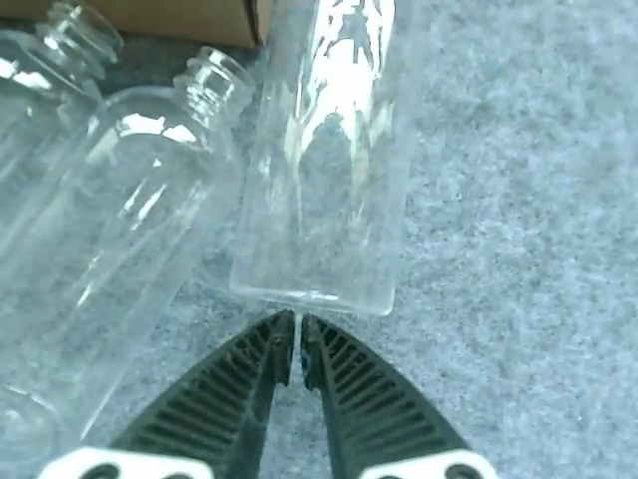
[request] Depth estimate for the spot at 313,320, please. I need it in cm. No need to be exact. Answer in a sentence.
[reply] I'd say 12 cm.
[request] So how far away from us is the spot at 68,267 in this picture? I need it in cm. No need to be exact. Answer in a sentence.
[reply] The camera is 13 cm from the spot at 68,267.
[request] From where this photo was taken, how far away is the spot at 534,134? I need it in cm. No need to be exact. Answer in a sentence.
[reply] Its depth is about 14 cm.
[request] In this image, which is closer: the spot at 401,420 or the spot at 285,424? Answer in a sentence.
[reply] The spot at 401,420 is the nearer one.
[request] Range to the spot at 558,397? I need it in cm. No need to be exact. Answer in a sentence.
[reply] I'd say 13 cm.
